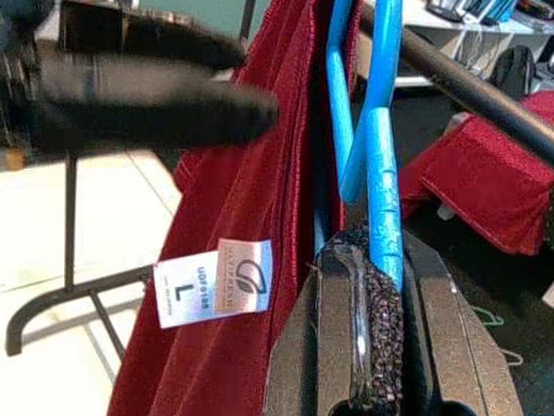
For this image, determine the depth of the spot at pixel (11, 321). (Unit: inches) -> roughly 38.7 inches
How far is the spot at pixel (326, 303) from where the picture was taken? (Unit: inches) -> roughly 3.0 inches
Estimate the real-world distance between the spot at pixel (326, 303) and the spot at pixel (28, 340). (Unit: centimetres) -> roughly 112.0 centimetres
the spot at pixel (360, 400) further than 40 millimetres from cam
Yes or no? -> yes
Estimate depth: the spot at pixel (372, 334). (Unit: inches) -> roughly 2.8 inches
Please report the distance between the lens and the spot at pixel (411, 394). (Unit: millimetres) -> roughly 70 millimetres
